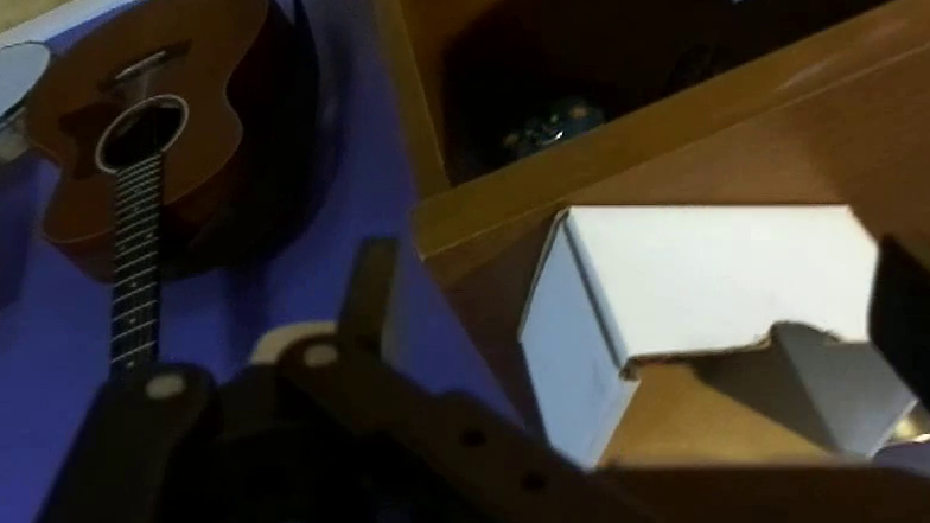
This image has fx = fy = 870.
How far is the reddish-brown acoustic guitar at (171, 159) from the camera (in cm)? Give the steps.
True span ≈ 40.4 cm
Endpoints: (54, 244), (314, 57)
Span in the image = √((314 - 54)² + (244 - 57)²) = 320 px
Depth = focal length × true span / span in the image = 870 × 40.4 / 320 = 109.8 cm
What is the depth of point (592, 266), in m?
0.341
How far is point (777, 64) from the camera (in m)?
0.368
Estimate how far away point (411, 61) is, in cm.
50.8
